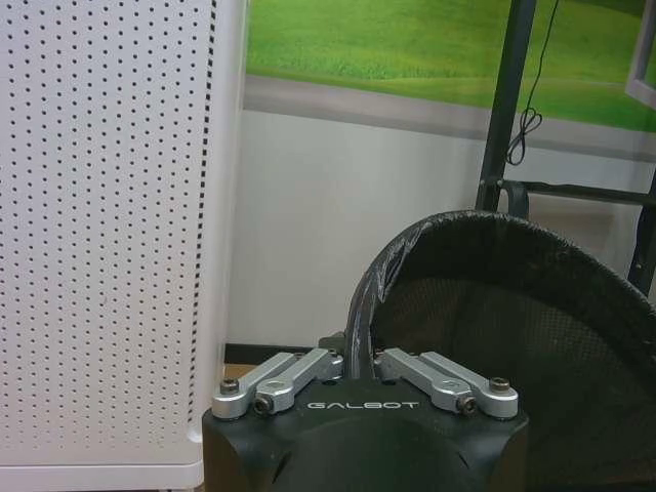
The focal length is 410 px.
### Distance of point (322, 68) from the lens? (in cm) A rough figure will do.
102 cm.

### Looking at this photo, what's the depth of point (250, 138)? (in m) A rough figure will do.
1.04 m.

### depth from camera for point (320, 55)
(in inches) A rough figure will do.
40 in.

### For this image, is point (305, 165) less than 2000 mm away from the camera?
Yes.

